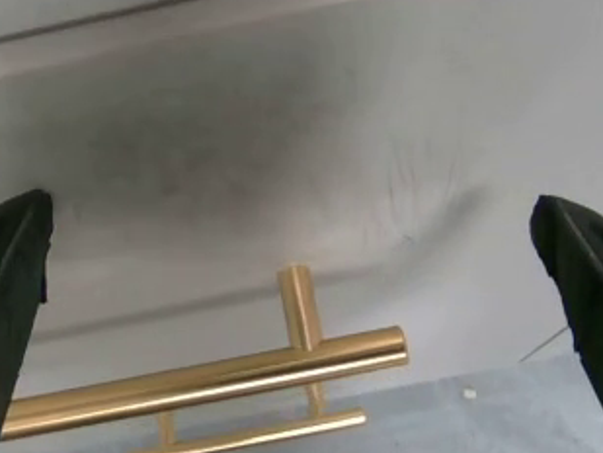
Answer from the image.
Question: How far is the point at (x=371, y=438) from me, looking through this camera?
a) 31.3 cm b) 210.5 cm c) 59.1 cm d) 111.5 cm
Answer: c) 59.1 cm

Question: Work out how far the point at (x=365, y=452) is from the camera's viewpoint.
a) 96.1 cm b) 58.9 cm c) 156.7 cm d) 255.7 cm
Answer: b) 58.9 cm

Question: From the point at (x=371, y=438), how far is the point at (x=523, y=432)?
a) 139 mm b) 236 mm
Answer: a) 139 mm

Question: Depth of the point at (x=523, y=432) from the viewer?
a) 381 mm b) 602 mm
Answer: b) 602 mm

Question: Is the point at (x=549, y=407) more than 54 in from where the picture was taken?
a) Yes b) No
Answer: b) No

